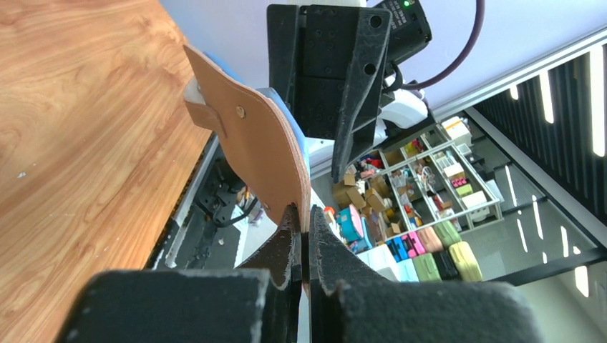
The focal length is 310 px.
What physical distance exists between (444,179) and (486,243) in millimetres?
1034

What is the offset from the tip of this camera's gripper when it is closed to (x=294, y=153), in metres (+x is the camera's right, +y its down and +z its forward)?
(-0.005, -0.027, -0.015)

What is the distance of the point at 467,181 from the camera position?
451.4 centimetres

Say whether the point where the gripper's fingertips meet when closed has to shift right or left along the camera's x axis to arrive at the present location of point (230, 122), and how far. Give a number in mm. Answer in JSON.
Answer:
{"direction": "left", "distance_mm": 41}

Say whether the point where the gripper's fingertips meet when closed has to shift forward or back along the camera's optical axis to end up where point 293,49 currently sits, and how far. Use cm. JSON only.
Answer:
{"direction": "forward", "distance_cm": 6.6}

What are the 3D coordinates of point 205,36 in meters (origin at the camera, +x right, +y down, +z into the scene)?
(-0.231, -0.307, 0.684)

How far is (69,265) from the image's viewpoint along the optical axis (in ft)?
0.865

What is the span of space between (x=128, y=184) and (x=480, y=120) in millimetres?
5735

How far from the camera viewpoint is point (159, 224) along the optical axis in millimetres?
371

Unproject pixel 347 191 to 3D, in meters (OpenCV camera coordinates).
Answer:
(0.544, 0.236, 4.402)

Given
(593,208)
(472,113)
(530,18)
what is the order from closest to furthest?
(530,18) → (593,208) → (472,113)

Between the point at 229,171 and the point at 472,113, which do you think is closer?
the point at 229,171

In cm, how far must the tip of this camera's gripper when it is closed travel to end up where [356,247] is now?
388.2

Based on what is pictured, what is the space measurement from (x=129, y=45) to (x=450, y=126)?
5292 millimetres

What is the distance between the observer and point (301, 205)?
131mm

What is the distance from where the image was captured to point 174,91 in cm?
52.1

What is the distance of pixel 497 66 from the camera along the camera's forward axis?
28.61 inches

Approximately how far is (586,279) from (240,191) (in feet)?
15.802

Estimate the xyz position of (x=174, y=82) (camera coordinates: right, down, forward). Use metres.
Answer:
(-0.234, -0.160, 0.533)

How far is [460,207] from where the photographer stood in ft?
14.120

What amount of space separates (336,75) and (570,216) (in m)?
4.913

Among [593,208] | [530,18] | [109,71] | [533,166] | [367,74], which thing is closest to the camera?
[367,74]

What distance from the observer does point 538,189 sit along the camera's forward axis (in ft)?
14.015

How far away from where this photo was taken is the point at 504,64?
72.6 centimetres

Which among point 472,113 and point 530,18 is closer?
point 530,18

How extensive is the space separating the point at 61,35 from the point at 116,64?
0.068 metres

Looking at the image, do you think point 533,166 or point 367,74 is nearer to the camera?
point 367,74
